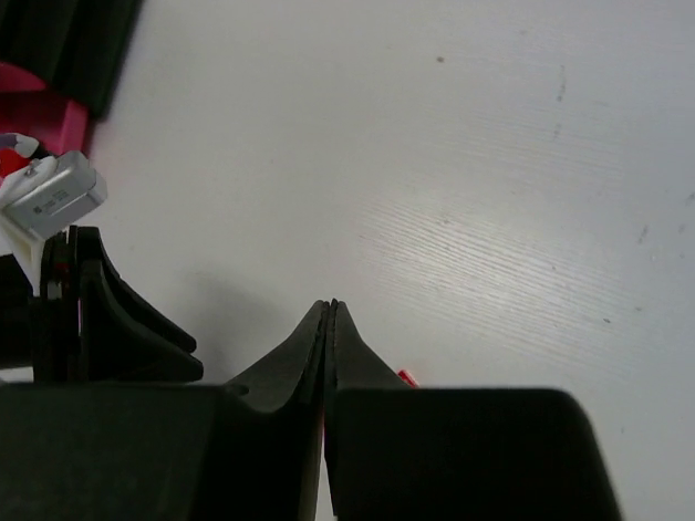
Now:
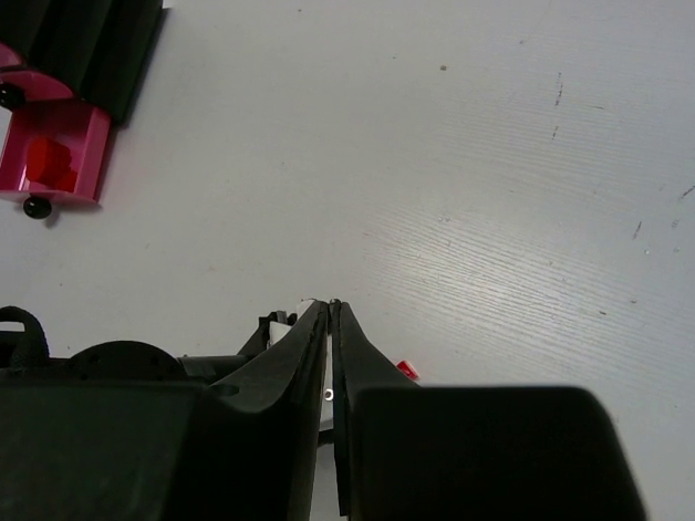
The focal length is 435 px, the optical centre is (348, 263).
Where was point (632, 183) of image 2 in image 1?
[638, 184]
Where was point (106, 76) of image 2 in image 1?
[81, 66]
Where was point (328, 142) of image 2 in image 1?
[319, 138]
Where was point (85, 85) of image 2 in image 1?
[59, 76]
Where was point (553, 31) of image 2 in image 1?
[556, 21]
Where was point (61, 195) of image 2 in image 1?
hidden
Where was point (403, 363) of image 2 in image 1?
[402, 372]
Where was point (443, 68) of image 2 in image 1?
[440, 59]
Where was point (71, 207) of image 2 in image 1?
hidden
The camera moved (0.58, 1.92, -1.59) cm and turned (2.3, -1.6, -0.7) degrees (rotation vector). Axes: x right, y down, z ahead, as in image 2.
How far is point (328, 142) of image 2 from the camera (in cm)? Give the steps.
In image 1: (319, 138)
Lens distortion: small
Corrected for the turn = (319, 138) rotated by (-2.3, 1.6, 0.7) degrees = (333, 157)
Parallax in y = 157 - 142 = 15 px
Pixels from centre = 157 - 263 = -106 px
Depth = (focal length * move down - pixels from centre * move ahead) / parallax = (435 * 1.92 - (-106) * (-1.59)) / 15 = (835.2 - 168.54) / 15 = 666.66 / 15 = 44.4 cm
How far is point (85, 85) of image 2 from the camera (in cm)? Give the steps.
In image 1: (59, 76)
Lens distortion: small
Corrected for the turn = (59, 76) rotated by (-2.3, 1.6, 0.7) degrees = (83, 96)
Parallax in y = 96 - 85 = 11 px
Pixels from centre = 96 - 263 = -167 px
Depth = (focal length * move down - pixels from centre * move ahead) / parallax = (435 * 1.92 - (-167) * (-1.59)) / 11 = (835.2 - 265.53) / 11 = 569.67 / 11 = 51.8 cm
